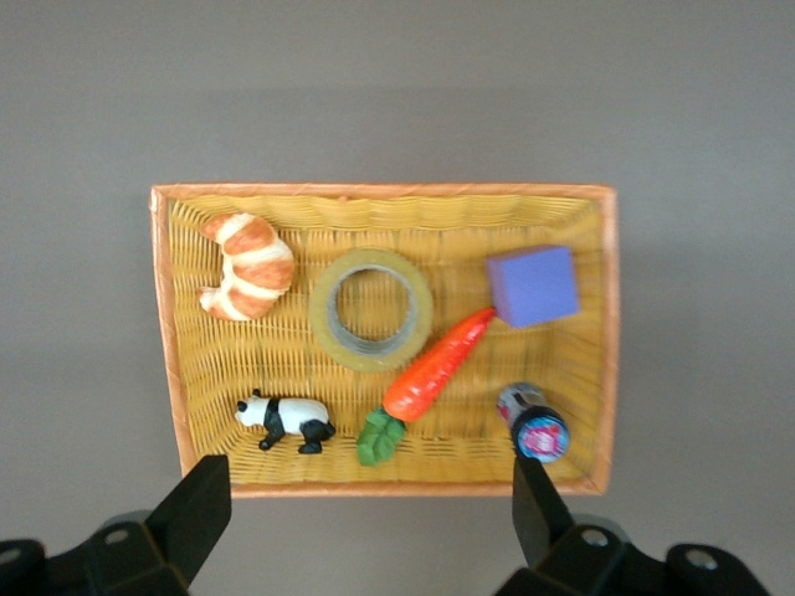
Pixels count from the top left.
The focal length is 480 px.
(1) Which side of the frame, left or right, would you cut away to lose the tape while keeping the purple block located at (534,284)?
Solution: left
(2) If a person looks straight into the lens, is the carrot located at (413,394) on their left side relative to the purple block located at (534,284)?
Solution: no
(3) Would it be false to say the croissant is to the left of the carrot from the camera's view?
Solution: no
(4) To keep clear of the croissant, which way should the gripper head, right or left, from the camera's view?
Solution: right
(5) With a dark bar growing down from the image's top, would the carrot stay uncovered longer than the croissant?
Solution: yes
